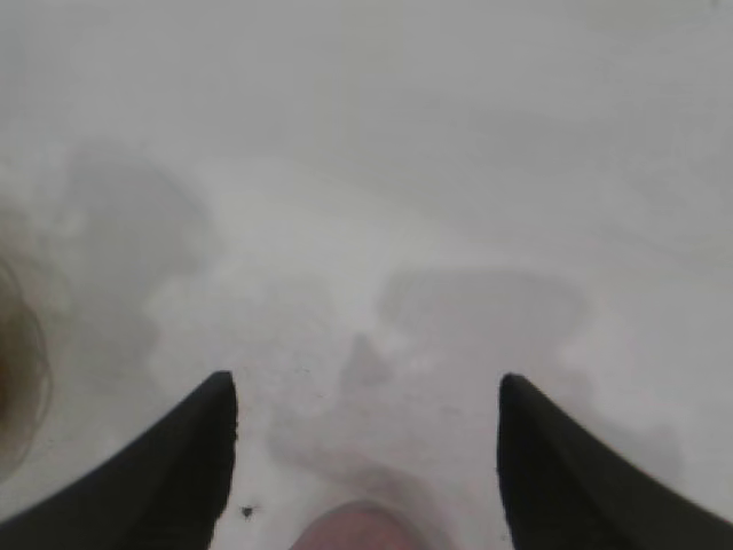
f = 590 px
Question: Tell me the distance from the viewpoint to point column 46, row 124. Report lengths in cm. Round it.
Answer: Approximately 30 centimeters.

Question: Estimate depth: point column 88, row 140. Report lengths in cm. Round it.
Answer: Approximately 29 centimeters.

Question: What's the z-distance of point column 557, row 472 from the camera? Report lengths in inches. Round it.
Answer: Approximately 4 inches.

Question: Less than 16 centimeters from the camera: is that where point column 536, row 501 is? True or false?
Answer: True.

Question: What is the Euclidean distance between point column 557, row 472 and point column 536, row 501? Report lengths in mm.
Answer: Approximately 11 millimeters.

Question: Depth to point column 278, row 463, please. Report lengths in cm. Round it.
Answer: Approximately 25 centimeters.

